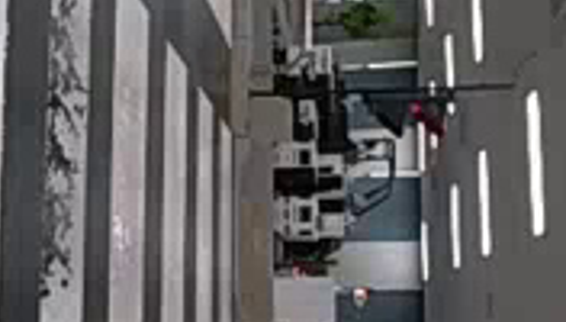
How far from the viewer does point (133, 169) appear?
3.575 metres

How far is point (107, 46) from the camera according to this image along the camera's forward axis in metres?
3.268

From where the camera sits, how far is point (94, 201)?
297.9 centimetres

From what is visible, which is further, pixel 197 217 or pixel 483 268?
pixel 483 268

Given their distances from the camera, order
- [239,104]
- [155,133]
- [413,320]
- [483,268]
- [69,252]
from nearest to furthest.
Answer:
[69,252] < [155,133] < [239,104] < [483,268] < [413,320]

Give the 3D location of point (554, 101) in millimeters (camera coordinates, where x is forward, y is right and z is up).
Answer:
(6044, 2102, 450)

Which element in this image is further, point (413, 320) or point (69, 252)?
point (413, 320)

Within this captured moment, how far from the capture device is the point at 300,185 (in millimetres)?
9554

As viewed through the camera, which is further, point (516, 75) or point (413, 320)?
point (413, 320)

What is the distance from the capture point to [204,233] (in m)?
5.249

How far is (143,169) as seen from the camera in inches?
147.80

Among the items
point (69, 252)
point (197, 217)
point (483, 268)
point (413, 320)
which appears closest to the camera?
point (69, 252)

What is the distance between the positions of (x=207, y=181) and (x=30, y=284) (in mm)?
3198

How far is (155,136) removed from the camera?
4.030 m

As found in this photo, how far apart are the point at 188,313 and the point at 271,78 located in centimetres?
319.9

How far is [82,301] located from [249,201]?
472.3 cm

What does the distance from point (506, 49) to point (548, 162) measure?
1.825 metres

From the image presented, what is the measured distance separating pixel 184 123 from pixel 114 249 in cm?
172.5

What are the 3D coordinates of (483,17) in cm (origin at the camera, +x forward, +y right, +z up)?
(872.8, 223.8, 162.0)

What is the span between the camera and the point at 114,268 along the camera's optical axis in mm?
3199

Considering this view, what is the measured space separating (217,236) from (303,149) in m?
3.850

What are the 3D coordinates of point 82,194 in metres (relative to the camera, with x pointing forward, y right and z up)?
(2.837, -0.845, -0.139)

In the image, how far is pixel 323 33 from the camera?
15.029 m
